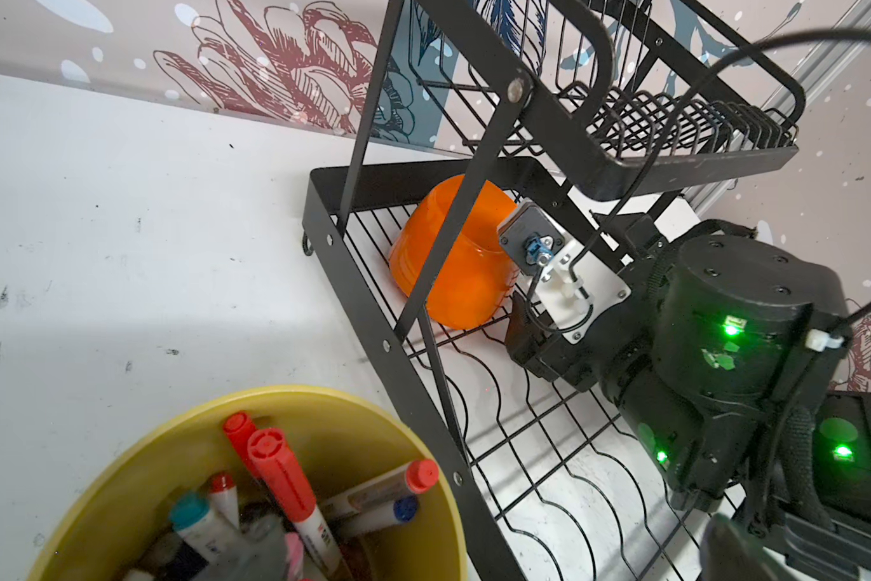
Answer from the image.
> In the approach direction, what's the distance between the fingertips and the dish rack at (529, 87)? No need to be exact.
13 cm
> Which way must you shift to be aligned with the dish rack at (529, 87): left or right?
Right
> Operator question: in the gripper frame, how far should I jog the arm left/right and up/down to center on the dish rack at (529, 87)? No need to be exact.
2 cm right, then 8 cm up
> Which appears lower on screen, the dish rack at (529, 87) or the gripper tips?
The gripper tips
